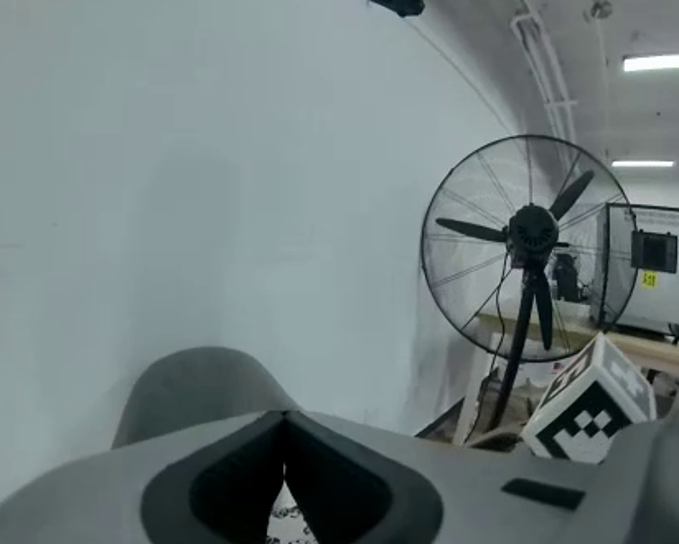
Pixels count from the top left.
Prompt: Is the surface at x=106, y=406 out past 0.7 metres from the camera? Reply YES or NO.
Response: NO

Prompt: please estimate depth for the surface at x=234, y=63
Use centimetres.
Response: It's roughly 49.0 centimetres from the lens.

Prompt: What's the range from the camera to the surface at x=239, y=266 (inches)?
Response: The camera is 21.4 inches from the surface at x=239, y=266.

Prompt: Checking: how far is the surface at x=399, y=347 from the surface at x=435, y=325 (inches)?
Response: roughly 11.4 inches

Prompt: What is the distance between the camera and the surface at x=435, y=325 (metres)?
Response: 1.171 metres or so.

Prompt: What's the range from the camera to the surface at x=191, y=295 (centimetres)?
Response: I'd say 47.2 centimetres.

